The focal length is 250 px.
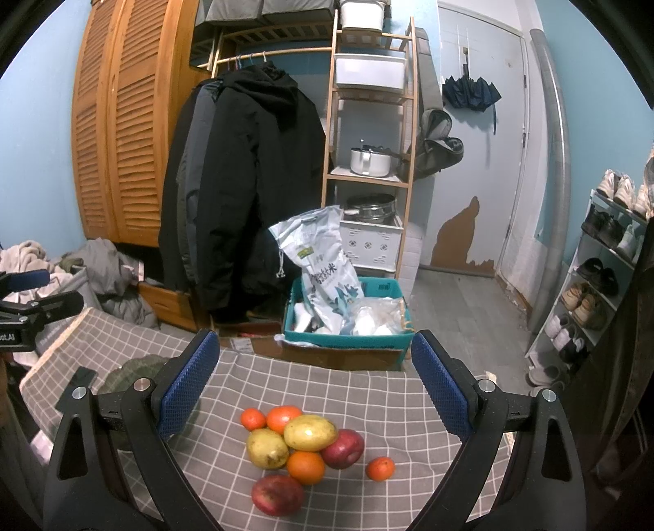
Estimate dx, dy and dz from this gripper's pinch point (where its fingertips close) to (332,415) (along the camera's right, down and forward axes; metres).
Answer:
(0.028, 0.242, 0.277)

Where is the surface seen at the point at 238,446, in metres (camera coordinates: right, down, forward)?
(-0.131, 0.308, 0.330)

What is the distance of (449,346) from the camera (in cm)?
103.6

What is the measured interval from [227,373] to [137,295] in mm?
839

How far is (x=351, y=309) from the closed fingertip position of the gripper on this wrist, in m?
0.571

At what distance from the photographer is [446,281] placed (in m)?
1.570

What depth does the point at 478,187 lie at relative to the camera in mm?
1378

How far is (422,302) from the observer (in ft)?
4.484

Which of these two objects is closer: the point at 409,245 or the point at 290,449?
the point at 290,449

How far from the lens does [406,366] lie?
925 mm

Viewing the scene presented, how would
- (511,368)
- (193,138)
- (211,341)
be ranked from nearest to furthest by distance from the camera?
(211,341), (193,138), (511,368)

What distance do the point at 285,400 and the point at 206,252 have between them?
0.448 m

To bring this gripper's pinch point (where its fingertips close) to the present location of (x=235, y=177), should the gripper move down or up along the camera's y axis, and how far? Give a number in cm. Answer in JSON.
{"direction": "up", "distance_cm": 27.1}

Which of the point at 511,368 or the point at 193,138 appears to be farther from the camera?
the point at 511,368

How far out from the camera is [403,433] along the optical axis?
0.371 metres

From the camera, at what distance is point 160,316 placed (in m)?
1.024

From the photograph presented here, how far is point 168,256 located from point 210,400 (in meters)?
0.542

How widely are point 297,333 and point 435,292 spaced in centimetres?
114.5

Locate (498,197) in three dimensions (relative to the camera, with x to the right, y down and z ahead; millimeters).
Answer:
(1261, -464, 1370)

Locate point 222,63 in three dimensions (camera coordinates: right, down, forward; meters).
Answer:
(-0.377, -0.805, 0.718)

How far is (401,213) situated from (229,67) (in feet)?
3.097

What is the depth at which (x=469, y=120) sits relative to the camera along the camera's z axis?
1.187 m

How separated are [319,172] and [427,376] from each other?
35.07 inches

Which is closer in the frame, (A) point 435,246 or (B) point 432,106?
(B) point 432,106

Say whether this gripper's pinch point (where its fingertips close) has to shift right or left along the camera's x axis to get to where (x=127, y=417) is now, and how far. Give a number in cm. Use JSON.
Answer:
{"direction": "left", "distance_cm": 5.8}

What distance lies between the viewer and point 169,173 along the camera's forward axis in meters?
0.667

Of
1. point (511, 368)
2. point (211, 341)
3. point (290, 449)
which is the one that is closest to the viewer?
point (211, 341)
